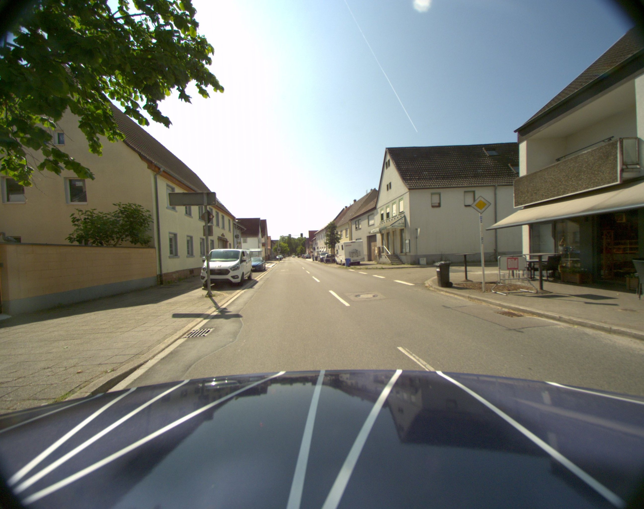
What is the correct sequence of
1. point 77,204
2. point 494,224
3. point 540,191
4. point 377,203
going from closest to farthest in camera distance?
point 540,191 → point 77,204 → point 494,224 → point 377,203

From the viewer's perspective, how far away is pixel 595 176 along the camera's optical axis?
6.85m

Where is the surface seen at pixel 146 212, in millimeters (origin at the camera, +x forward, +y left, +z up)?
(12061, 9421, 2381)

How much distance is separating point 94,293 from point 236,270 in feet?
16.8

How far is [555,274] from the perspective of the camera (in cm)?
812

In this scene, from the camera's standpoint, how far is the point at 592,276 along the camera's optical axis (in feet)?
24.6

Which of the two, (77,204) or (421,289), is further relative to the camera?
(77,204)

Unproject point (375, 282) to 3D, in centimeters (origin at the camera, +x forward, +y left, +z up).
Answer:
(1212, -280, -136)

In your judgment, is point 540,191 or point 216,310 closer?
point 216,310

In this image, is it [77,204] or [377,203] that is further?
[377,203]

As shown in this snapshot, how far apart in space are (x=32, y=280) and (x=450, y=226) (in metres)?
24.3

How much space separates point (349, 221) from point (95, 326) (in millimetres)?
36935

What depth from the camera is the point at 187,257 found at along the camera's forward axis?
1605 cm

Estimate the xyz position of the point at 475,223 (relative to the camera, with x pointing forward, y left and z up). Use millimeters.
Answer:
(20122, -13537, 2993)

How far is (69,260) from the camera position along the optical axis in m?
7.60

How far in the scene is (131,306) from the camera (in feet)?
25.4

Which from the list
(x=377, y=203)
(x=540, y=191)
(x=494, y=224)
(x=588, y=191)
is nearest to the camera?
(x=588, y=191)

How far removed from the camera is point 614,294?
21.5 feet

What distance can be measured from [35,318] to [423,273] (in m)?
17.1

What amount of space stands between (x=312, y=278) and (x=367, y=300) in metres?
7.64

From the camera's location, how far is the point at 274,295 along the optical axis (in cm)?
956

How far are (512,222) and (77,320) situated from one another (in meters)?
15.0

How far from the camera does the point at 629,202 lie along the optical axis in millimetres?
5714
